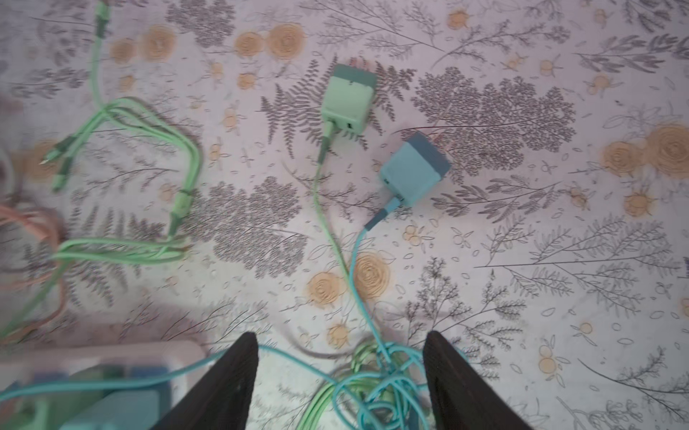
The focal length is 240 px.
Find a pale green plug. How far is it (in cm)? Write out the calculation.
Location: (350, 93)
Edge pixels: (325, 92), (371, 105)
Size in the image = √((371 − 325)² + (105 − 92)²) = 48 px
Physical size ≈ 4.2 cm
Depth = focal length × physical size / size in the image = 240 × 4.2 / 48 = 21.0 cm
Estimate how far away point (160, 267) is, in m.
0.235
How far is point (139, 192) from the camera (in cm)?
24.8
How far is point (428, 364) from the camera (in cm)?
9.1
